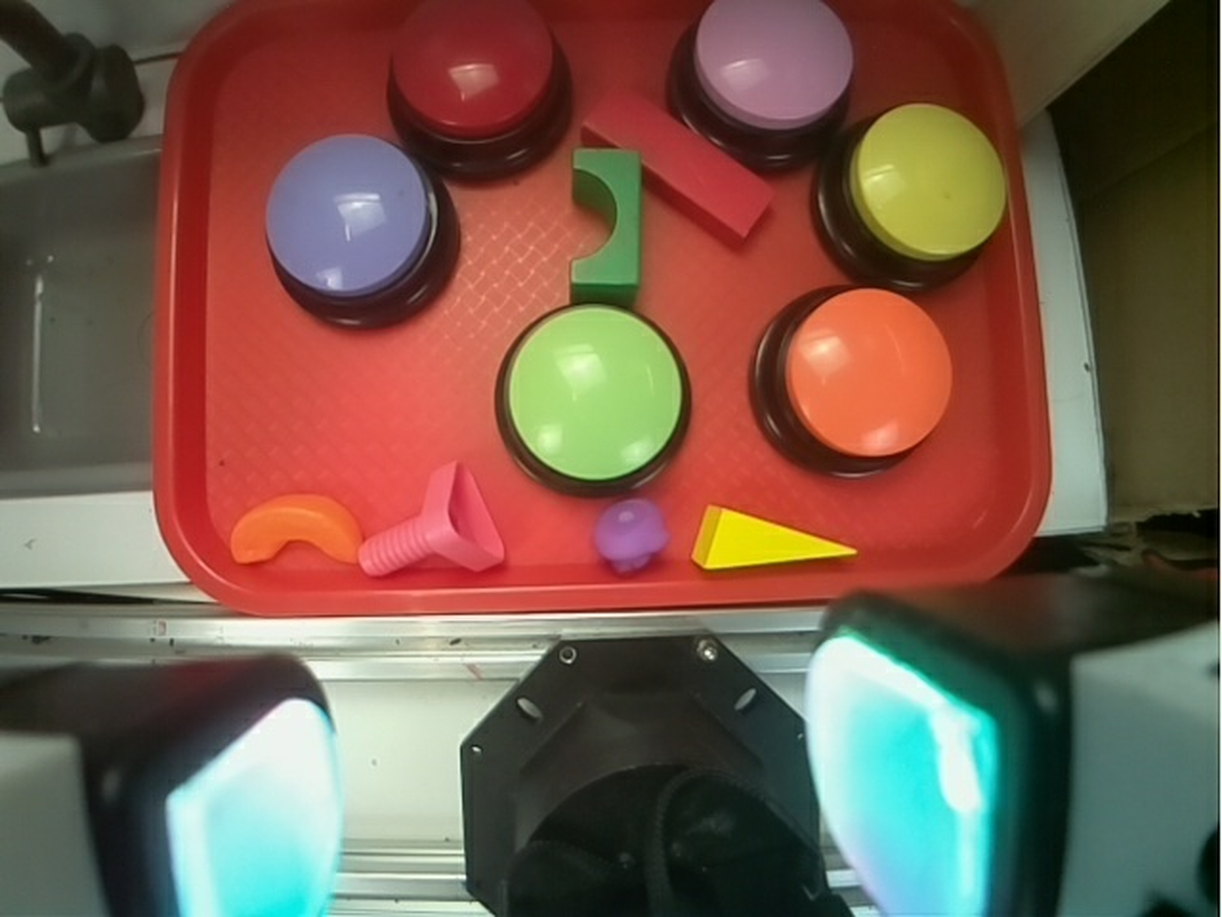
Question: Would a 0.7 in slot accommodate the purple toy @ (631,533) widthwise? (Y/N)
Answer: N.

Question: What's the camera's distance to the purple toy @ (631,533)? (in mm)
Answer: 268 mm.

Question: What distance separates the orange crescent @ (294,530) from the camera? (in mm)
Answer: 271 mm.

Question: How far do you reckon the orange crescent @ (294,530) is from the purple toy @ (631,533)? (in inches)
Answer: 5.7 in.

